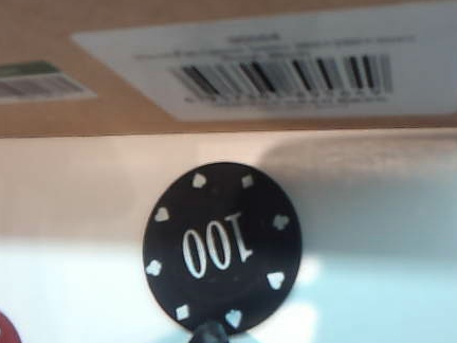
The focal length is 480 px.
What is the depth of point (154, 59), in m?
0.08
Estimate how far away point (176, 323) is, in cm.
11.2
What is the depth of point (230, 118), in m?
0.11
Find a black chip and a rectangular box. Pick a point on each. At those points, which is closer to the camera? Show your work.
Black chip: at (222, 239), depth: about 11.3 cm
Rectangular box: at (432, 8), depth: about 6.4 cm
Depths: 6.4 < 11.3
Closer: rectangular box
